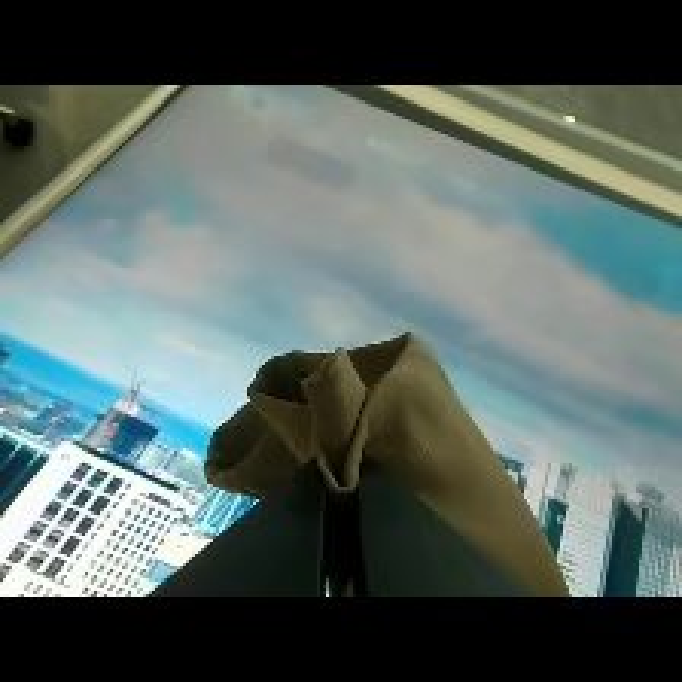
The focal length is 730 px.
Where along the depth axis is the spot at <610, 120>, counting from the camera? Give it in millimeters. ~819 millimeters
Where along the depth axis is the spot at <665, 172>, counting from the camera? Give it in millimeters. ~770 millimeters
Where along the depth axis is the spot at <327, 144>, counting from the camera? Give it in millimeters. ~725 millimeters
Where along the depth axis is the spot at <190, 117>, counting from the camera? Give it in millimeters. ~726 millimeters
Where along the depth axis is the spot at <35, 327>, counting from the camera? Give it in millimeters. ~540 millimeters
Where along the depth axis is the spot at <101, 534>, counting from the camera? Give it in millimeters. ~447 millimeters
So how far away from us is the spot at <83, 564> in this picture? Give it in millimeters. ~434 millimeters
